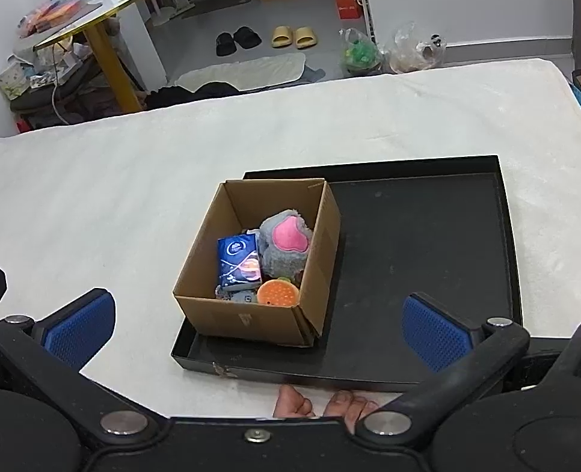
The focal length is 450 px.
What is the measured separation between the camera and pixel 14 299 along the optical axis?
2.132ft

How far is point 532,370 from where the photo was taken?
0.300ft

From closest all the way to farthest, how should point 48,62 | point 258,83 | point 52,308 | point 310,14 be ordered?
point 52,308
point 48,62
point 258,83
point 310,14

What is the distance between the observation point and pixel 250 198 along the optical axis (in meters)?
0.567

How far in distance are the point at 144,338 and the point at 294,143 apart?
1.323ft

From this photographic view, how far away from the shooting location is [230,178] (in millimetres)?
726

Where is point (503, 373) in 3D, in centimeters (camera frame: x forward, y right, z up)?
(8.4, 4.5, -3.0)

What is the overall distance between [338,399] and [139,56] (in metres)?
1.814

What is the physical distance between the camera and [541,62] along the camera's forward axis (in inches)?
28.21

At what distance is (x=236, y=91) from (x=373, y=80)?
2.412ft

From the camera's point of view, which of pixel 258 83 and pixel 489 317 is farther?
pixel 258 83

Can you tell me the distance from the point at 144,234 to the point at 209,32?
2081 millimetres

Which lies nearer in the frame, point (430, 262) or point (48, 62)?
point (430, 262)

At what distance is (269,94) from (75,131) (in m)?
0.516

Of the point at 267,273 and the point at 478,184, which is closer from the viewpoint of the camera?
the point at 267,273

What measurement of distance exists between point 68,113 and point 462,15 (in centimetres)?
151.1

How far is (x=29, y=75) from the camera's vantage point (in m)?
1.482

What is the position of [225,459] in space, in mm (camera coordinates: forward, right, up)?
(57, -8, -32)

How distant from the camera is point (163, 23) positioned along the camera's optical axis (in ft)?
9.064

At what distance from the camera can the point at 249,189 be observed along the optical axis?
1.822 ft

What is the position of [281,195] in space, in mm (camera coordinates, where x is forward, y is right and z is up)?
(551, -11, 49)

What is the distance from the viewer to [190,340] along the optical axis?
51.3 cm

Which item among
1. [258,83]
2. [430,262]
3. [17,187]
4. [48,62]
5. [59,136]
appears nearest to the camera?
[430,262]
